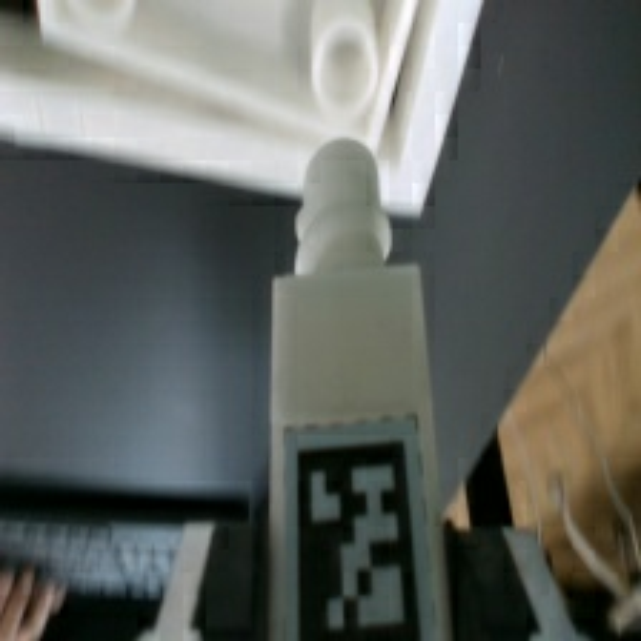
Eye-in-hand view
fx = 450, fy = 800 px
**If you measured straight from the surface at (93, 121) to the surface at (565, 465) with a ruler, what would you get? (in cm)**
Best guess: 220cm.

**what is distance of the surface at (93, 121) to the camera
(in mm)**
Around 231mm.

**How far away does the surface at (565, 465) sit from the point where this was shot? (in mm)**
Somewhere near 2025mm.

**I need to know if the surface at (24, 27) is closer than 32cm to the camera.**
yes

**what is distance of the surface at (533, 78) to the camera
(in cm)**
Its depth is about 26cm.

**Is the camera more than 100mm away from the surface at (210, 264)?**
yes

